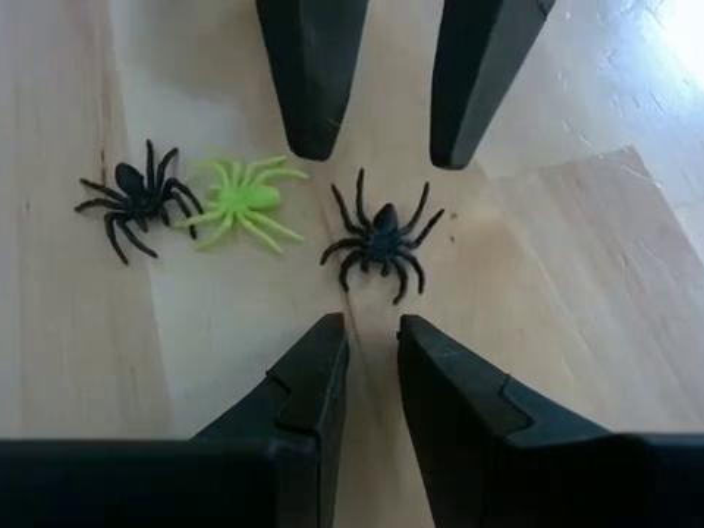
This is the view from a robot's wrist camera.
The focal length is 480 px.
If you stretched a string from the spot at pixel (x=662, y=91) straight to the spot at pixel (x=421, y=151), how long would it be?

7.4 cm or so.

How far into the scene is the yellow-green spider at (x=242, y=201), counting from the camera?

Maybe 11.9 cm.

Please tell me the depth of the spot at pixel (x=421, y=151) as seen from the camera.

I'd say 12.9 cm.

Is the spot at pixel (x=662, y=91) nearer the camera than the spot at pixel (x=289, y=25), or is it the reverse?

The nearer one is the spot at pixel (x=289, y=25).

